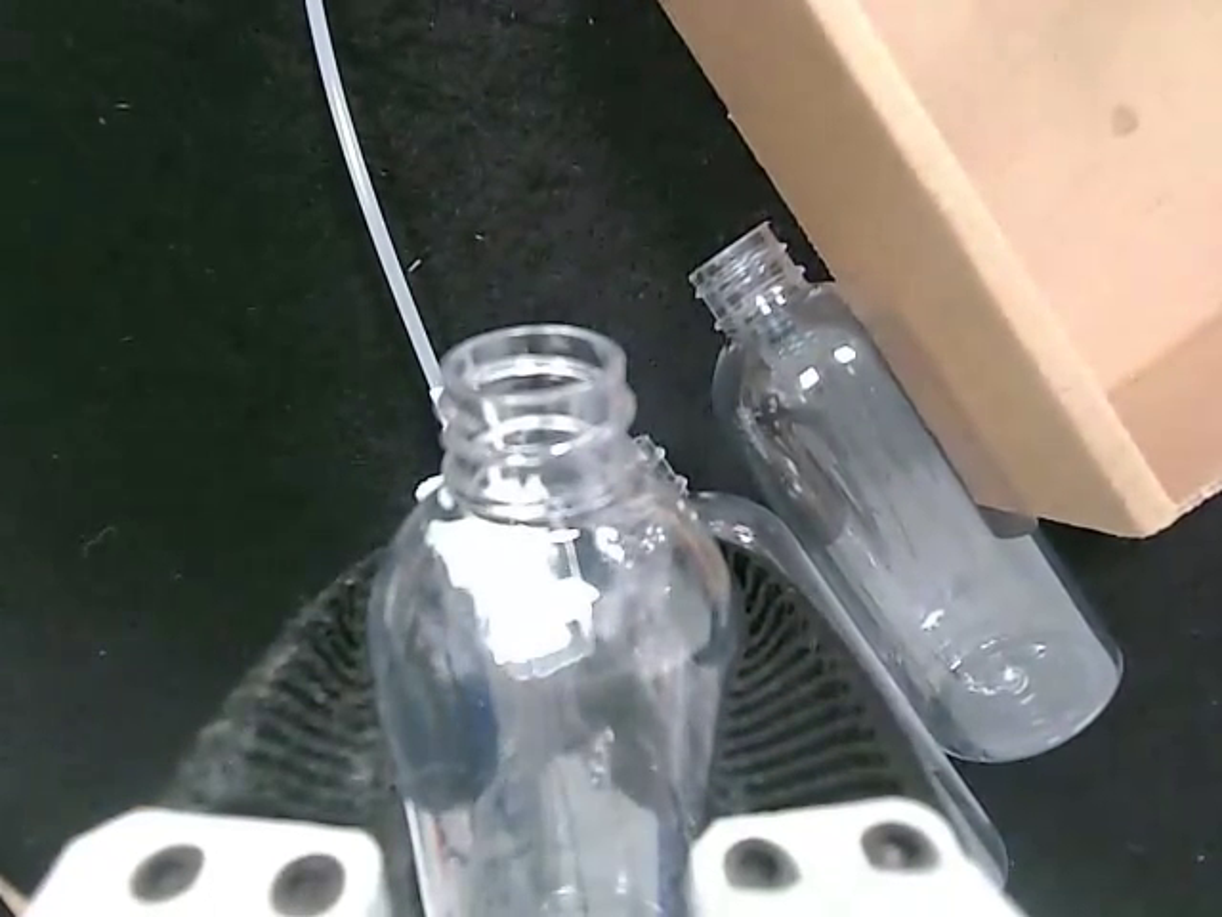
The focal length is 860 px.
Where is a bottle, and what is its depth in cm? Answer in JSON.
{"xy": [978, 629], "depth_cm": 16.6}
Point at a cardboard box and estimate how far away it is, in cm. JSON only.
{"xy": [999, 167], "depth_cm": 19.3}
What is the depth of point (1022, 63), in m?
0.19
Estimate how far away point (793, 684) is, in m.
0.10
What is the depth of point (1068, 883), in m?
0.21
